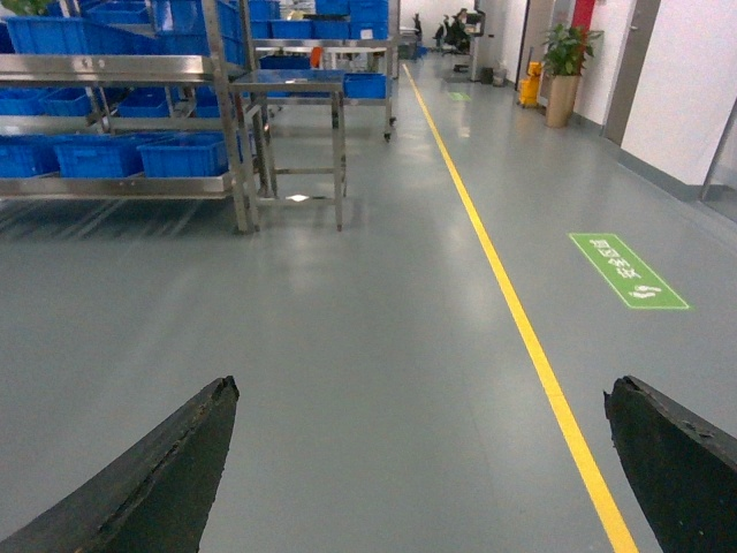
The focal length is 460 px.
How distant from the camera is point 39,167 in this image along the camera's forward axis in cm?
232.4

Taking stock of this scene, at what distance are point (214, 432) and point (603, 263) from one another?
2.504 meters

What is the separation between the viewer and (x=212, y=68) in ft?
6.961

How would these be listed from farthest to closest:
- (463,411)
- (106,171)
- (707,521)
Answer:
(106,171), (463,411), (707,521)

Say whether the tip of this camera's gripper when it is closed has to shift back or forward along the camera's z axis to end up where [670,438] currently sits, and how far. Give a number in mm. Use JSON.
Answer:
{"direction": "back", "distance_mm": 19}

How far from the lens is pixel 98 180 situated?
7.438 feet

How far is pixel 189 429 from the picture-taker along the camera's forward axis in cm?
7.9

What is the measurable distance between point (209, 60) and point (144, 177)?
25.90 inches

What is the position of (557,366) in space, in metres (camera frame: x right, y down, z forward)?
(0.635, 0.283, 1.623)

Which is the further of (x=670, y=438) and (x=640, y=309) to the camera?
(x=640, y=309)

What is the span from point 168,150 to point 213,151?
0.679ft

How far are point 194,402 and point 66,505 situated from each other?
0.027 meters

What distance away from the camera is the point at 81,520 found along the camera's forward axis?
6.1 cm

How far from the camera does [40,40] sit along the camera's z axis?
6.611 feet

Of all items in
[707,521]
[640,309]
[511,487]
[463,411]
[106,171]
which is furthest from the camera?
[106,171]

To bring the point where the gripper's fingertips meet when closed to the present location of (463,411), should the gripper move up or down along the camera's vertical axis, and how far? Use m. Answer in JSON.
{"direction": "down", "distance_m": 0.368}

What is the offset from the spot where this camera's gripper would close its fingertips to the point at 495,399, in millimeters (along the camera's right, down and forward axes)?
(372, 340, 1385)

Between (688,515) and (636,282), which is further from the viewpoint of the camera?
(636,282)

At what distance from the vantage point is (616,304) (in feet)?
6.464

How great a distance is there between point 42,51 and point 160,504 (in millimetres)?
2660

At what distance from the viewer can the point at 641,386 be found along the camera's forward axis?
96 millimetres

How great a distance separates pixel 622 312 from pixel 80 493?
7.007 feet

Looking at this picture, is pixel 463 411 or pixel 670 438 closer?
pixel 670 438

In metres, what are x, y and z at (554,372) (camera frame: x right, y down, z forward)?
(0.613, 0.299, 1.598)

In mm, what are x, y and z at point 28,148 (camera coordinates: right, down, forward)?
(-1708, -679, 2260)

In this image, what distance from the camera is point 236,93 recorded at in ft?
7.327

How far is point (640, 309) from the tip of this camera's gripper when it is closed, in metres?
2.148
